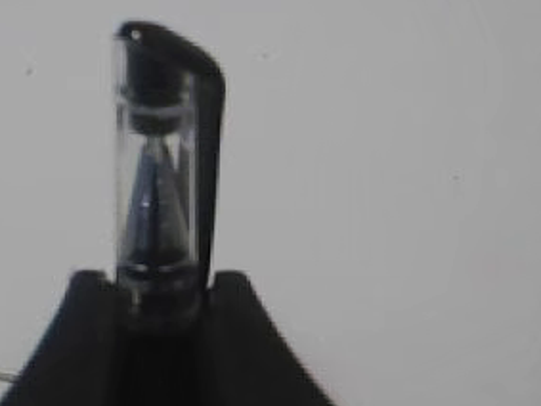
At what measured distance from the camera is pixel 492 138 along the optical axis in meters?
0.406

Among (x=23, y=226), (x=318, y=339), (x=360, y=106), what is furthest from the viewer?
(x=360, y=106)

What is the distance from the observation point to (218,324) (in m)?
0.102

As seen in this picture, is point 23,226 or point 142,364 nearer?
point 142,364

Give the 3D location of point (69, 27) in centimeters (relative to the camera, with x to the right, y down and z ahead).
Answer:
(-10.7, -9.4, 49.1)

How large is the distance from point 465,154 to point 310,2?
5.27 inches

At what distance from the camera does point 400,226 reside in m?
0.377

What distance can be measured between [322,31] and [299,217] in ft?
0.415

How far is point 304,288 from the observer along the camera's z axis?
35.9 cm

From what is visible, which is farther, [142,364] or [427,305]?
[427,305]

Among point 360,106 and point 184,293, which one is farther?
point 360,106

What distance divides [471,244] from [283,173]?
8.1 centimetres

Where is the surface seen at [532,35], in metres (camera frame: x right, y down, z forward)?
(0.122, -0.079, 0.453)

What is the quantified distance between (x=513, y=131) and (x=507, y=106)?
0.62 inches

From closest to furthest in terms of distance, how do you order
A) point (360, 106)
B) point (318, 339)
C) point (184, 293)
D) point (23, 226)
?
point (184, 293), point (318, 339), point (23, 226), point (360, 106)

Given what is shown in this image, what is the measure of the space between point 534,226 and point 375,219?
0.058 m

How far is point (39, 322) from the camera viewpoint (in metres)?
0.357

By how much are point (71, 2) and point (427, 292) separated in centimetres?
26.8

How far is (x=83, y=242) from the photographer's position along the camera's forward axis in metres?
0.384

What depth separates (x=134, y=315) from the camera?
0.345 ft

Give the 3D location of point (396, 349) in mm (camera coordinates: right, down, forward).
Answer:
(43, 50, 338)

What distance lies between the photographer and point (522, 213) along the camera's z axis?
0.377 m

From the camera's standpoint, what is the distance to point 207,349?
0.098 m
